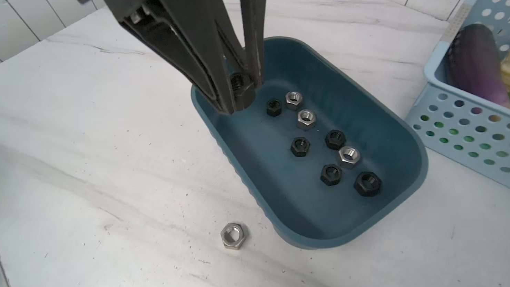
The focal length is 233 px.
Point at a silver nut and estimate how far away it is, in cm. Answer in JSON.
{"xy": [234, 235], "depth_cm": 25.7}
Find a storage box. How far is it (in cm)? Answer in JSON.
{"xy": [419, 164], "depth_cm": 21.1}
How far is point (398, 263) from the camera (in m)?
0.23
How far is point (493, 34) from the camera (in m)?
0.32
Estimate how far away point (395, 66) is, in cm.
36.2
